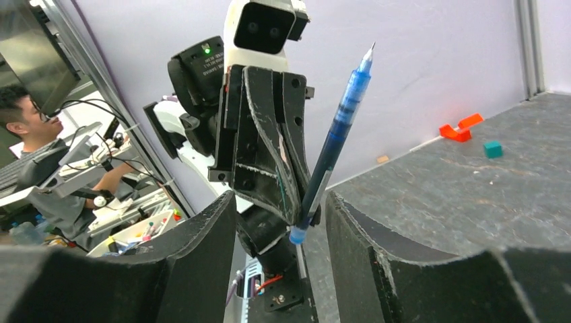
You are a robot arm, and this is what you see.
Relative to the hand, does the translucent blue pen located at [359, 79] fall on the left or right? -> right
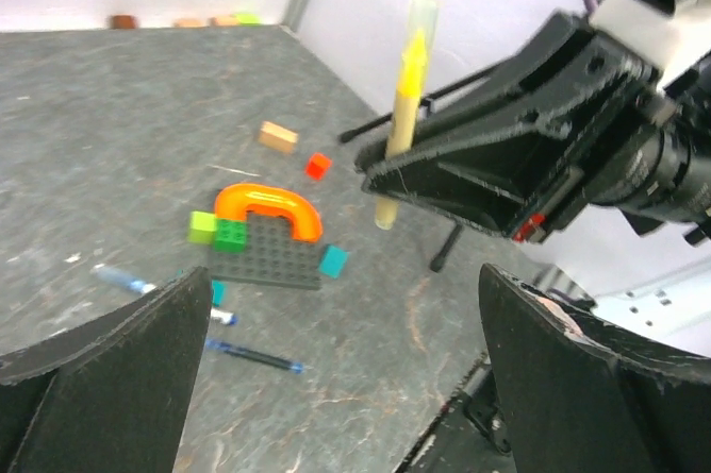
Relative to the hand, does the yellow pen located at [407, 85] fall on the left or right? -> right
